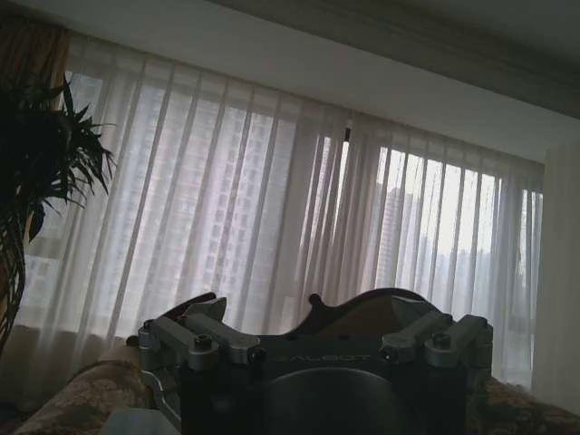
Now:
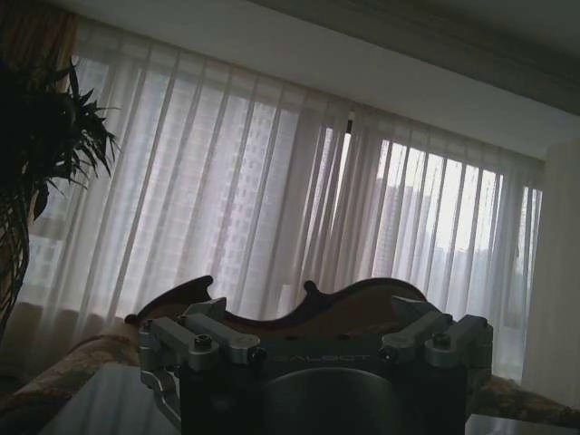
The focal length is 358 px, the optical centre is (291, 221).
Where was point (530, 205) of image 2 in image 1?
[530, 207]
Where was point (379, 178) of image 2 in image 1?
[378, 185]
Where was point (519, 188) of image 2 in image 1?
[519, 191]
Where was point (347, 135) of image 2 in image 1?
[345, 143]
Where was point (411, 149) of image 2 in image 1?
[410, 156]
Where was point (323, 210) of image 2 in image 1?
[324, 219]
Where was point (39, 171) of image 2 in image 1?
[34, 192]
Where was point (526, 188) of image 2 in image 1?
[525, 190]
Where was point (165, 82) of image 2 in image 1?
[160, 95]
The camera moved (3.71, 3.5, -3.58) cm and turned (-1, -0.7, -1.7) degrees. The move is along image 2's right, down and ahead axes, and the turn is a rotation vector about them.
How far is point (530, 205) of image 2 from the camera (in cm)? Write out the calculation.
In image 1: (530, 207)
Lens distortion: small
Corrected for the turn = (530, 207) rotated by (1, 0.7, 1.7) degrees = (537, 208)
Parallax in x = 537 - 530 = 7 px, too small to triangulate
Depth by eye ≈ 308.8 cm
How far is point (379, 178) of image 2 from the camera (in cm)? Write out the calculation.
In image 1: (378, 185)
Lens distortion: small
Corrected for the turn = (378, 185) rotated by (1, 0.7, 1.7) degrees = (384, 181)
Parallax in x = 384 - 379 = 5 px, too small to triangulate
Depth by eye ≈ 279.1 cm
